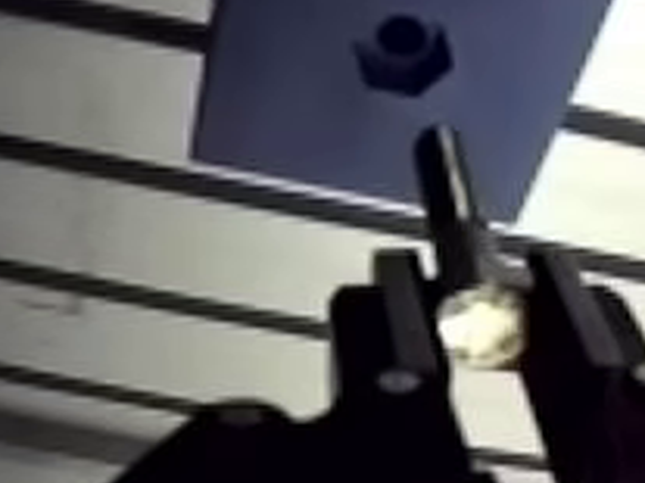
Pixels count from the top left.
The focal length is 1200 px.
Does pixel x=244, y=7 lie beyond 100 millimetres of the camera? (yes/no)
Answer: yes
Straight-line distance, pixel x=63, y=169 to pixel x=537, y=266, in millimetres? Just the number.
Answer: 207
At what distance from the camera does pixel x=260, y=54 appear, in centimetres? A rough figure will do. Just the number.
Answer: 24
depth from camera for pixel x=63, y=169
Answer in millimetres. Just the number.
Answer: 347
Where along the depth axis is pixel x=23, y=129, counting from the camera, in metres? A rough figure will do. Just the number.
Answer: 0.34
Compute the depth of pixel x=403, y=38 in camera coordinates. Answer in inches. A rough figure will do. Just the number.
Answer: 10
